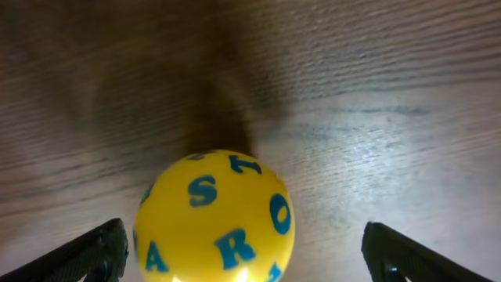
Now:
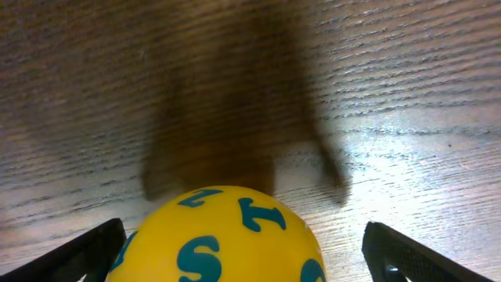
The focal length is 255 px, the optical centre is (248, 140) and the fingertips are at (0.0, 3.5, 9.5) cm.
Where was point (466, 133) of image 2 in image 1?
[400, 111]
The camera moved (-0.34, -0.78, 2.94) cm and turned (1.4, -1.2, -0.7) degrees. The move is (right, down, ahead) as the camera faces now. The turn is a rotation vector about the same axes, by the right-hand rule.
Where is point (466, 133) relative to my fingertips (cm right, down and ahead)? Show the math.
Same point in image 1: (400, 111)
Lens distortion: small
Without the rotation = (400, 111) rotated by (-1.4, 1.2, 0.7) degrees = (407, 119)
Disparity in x = 407 − 466 = -59 px
Pixels from centre = 407 − 248 = 159 px
Depth = (focal length × move right − pixels from centre × move ahead) ÷ disparity = (255 × (-0.34) − 159 × 2.94) ÷ (-59) = (-86.7 − 467.46) ÷ (-59) = -554.16 ÷ (-59) = 9.4 cm
Right of the camera ≈ 8.2 cm
Down from the camera ≈ -0.2 cm
Offset = (right, down, depth) − fingertips = (8.2, -0.2, 9.4) − (0.0, 3.5, 9.5) = (8.2, -3.7, -0.1) cm
Between the fingers? no
